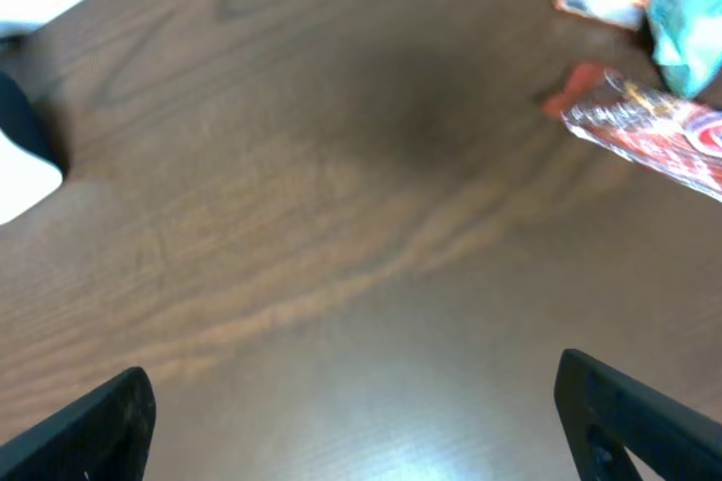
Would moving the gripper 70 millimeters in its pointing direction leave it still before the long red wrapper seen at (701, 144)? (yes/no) yes
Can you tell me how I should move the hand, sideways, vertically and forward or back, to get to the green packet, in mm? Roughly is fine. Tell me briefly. 184 millimeters right, 78 millimeters up and 176 millimeters forward.
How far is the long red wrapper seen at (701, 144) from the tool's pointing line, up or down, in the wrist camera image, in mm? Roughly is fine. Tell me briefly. Roughly 20 millimeters up.
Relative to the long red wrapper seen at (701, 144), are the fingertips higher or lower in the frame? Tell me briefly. The fingertips are lower in the frame.
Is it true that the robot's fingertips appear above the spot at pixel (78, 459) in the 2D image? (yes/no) Yes.
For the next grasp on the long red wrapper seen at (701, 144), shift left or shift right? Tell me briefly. That's right.
